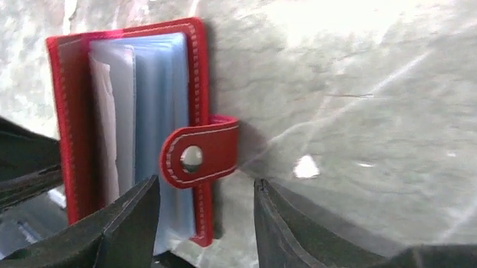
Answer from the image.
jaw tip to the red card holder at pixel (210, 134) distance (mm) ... 23
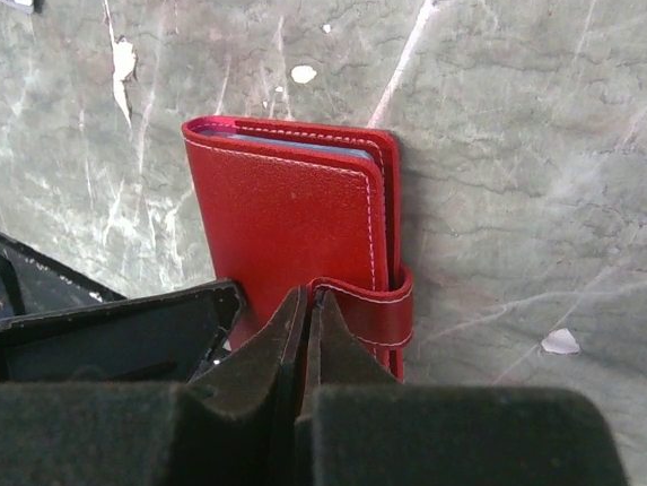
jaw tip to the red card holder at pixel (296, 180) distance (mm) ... 36
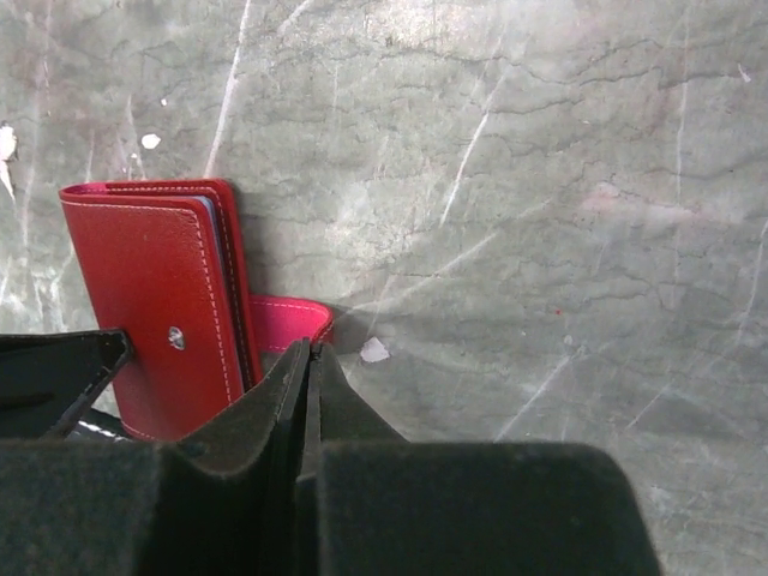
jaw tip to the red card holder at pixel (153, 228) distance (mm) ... 66
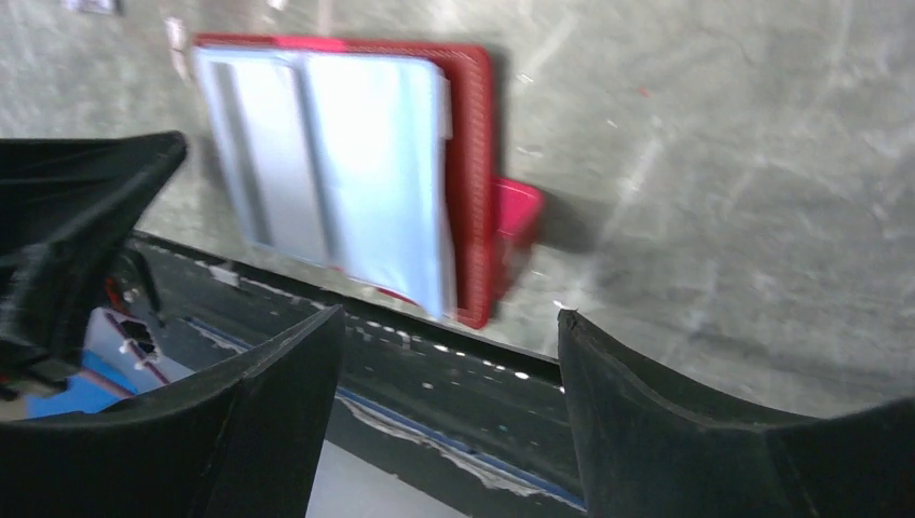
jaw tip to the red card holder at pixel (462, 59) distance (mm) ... 79
